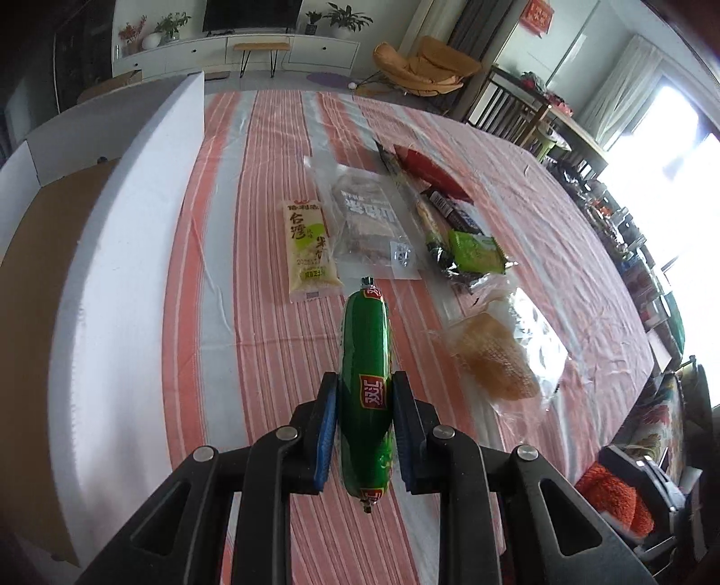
Before the grasp: does the yellow rice-cracker packet located at x=311, y=265 fit within a 60 millimeters grip aperture?
yep
Give me the range from the camera to the yellow rice-cracker packet located at x=311, y=265. I need it in mm. Use a full sentence.
The photo places the yellow rice-cracker packet located at x=311, y=265 at a depth of 209 millimeters.
Report the depth value at the green packet located at x=476, y=252. I need it in mm. Use a full sentence.
From where the picture was taken, the green packet located at x=476, y=252 is about 255 millimeters away.
